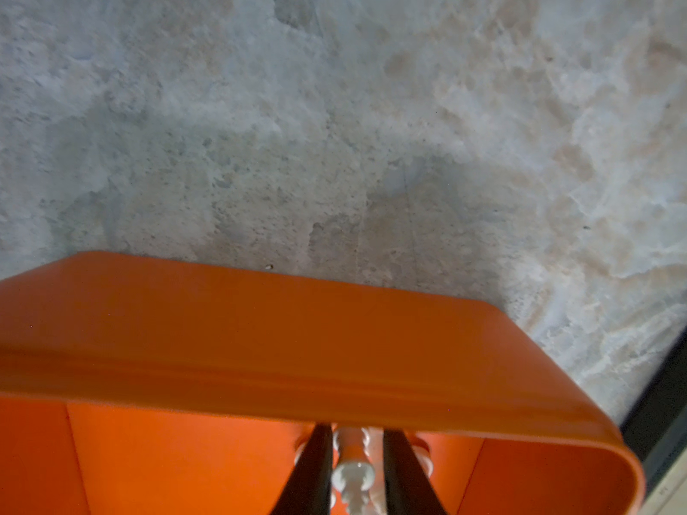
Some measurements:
Checking: how far is the surface at <560, 191> from my camera right now? approximately 10.1 centimetres
What depth does the camera see the surface at <82, 226> at? approximately 10.6 centimetres
Give me the depth of the surface at <352, 374>. approximately 6.5 centimetres
what is distance of the surface at <609, 321> to the camera approximately 11.6 centimetres
How far from the camera would you say the surface at <661, 85> is? approximately 9.0 centimetres
Tell me the distance from the viewpoint to the surface at <205, 201>. approximately 10.3 centimetres
